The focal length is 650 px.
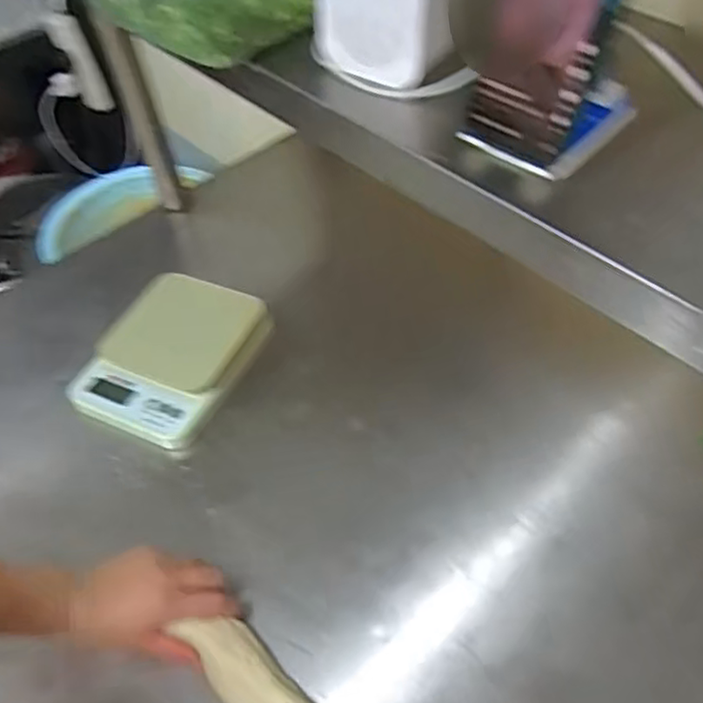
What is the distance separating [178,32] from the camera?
21.85 inches

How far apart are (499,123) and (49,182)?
1.827 m

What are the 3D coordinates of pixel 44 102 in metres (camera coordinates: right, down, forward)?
(-0.708, -0.567, 1.595)

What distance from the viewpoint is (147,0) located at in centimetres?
55.5

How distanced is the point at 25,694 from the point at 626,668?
488mm

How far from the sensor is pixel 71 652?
54.0cm

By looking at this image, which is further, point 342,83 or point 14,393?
point 14,393

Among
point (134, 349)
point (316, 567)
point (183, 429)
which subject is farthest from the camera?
point (134, 349)

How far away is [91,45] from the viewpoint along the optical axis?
1.481 meters

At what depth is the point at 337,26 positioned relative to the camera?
20.62 inches

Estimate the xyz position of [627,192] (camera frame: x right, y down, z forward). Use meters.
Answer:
(0.201, -0.112, 0.470)

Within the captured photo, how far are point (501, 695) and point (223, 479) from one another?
1.058 ft

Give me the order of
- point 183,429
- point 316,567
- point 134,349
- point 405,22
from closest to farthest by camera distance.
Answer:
point 405,22, point 316,567, point 183,429, point 134,349

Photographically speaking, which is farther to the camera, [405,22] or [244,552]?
[244,552]

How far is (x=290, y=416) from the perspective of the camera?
68.2 cm

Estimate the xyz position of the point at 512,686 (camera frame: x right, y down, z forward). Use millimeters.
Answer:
(132, 276, 506)

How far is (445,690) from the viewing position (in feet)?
1.677

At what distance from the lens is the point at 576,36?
385 millimetres

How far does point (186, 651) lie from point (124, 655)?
6.4cm

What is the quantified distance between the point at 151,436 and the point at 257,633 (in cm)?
23.3

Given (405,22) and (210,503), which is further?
(210,503)

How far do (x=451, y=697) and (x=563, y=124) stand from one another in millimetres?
438

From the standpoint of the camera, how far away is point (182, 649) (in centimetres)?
51.5
